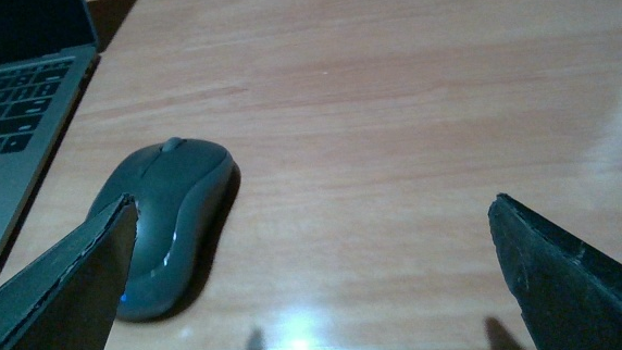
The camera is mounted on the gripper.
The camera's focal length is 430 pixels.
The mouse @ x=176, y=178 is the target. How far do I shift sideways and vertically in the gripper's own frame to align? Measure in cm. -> left: 5.3 cm, down: 5.6 cm
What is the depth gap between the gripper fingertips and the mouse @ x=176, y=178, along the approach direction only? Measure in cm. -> 8.2 cm
